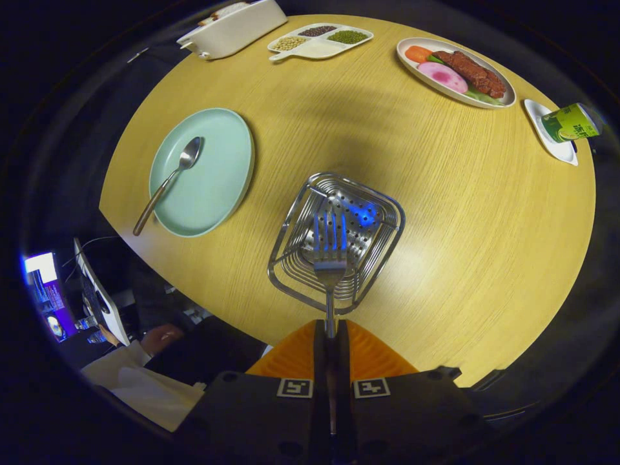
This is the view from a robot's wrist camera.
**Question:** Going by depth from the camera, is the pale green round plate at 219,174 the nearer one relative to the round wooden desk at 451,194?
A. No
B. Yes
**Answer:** A

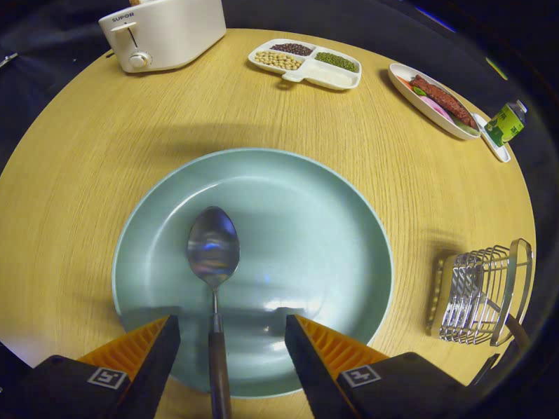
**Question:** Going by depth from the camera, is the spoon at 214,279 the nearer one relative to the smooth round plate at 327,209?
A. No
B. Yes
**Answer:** B

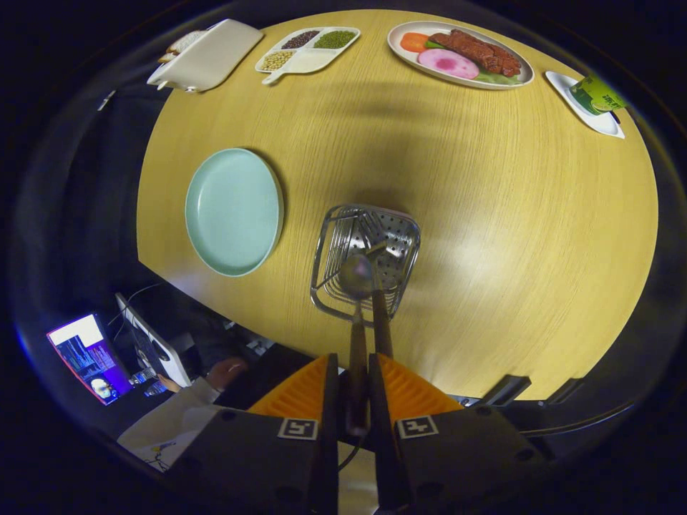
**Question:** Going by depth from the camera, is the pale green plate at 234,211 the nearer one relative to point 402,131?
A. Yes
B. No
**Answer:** B

